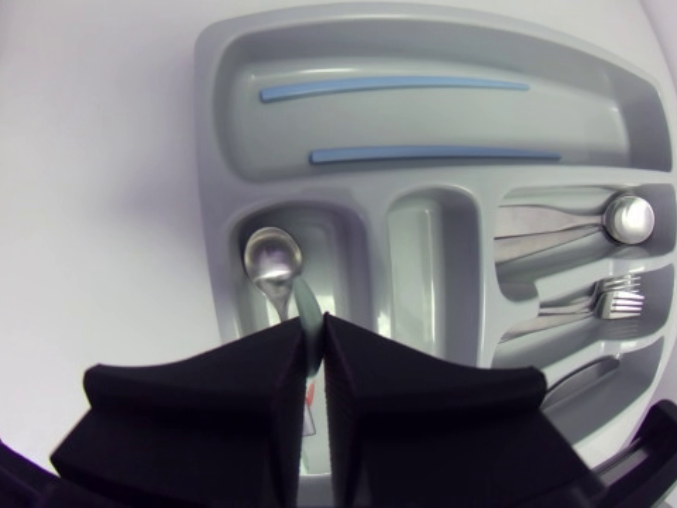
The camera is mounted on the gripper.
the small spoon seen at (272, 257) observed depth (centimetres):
14
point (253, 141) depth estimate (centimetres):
15
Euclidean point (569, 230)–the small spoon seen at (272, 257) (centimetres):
20
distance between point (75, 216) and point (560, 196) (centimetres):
32
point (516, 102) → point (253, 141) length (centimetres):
17
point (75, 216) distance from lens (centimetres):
14
